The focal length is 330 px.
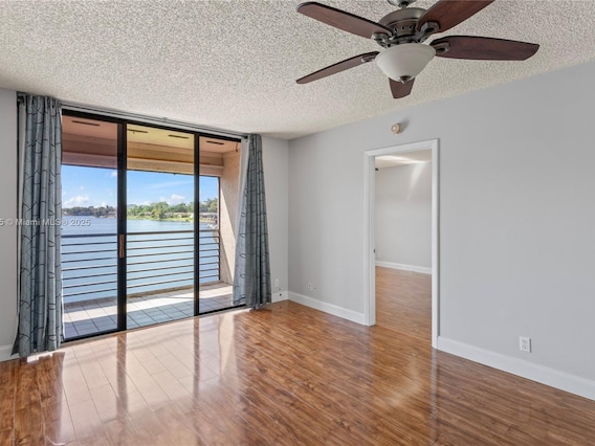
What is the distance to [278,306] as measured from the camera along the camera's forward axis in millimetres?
4956

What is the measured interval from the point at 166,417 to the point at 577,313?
3183 millimetres

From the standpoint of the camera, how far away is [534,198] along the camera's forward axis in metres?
2.85

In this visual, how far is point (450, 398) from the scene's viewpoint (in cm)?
253

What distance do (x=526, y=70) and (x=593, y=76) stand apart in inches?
17.5

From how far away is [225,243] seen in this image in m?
6.18

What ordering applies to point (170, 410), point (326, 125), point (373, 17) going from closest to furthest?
point (373, 17) → point (170, 410) → point (326, 125)

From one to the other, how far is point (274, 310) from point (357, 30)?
154 inches

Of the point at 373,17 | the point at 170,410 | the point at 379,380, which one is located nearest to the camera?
the point at 373,17

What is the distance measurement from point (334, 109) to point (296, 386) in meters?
2.82

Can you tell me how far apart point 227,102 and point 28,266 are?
2.51m

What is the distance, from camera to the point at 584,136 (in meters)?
2.61

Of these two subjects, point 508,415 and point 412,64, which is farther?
point 508,415

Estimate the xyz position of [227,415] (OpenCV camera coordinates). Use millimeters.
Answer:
(-485, 1335, 2290)

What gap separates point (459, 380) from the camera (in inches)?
110

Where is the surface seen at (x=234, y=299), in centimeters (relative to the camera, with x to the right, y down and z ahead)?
(-91, 110, 471)

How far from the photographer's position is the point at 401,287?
20.4ft

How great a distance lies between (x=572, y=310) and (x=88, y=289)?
546cm

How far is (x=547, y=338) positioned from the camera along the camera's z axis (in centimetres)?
278

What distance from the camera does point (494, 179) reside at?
10.1 feet

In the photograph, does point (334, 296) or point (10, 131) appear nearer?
point (10, 131)

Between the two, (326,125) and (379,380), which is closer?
(379,380)

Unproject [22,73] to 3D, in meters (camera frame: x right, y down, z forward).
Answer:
(-2.28, -1.24, 2.70)
